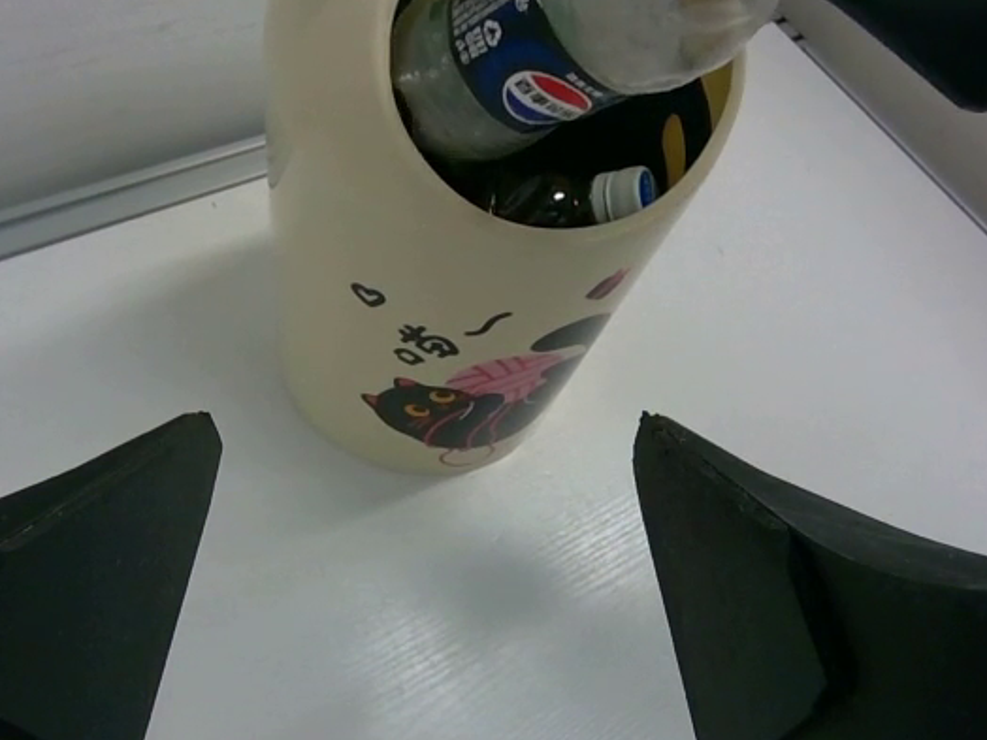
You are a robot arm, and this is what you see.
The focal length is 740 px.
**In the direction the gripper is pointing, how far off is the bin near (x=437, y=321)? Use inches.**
5.2 in

